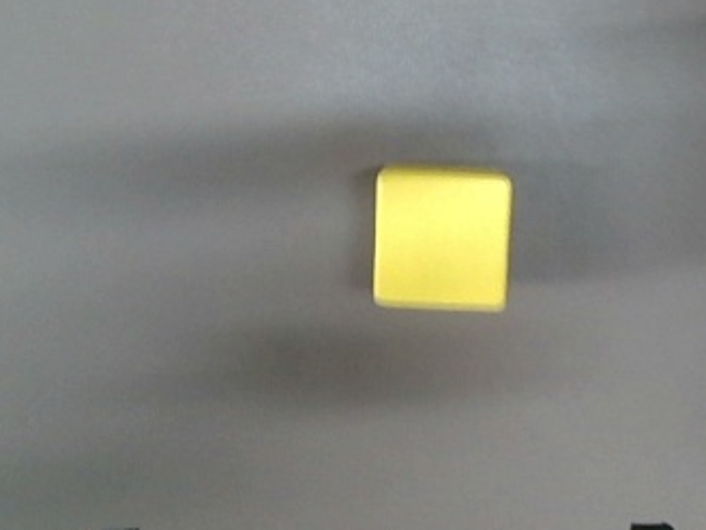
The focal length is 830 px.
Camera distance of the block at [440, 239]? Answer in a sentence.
The block at [440, 239] has a depth from the camera of 306 mm.
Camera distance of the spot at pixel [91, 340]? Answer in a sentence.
The spot at pixel [91, 340] has a depth from the camera of 374 mm.
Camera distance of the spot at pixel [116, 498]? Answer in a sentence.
The spot at pixel [116, 498] has a depth from the camera of 386 mm.
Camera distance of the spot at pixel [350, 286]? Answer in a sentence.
The spot at pixel [350, 286] has a depth from the camera of 359 mm.
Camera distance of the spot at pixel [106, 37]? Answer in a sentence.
The spot at pixel [106, 37] has a depth from the camera of 350 mm.
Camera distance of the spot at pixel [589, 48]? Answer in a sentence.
The spot at pixel [589, 48] has a depth from the camera of 332 mm.
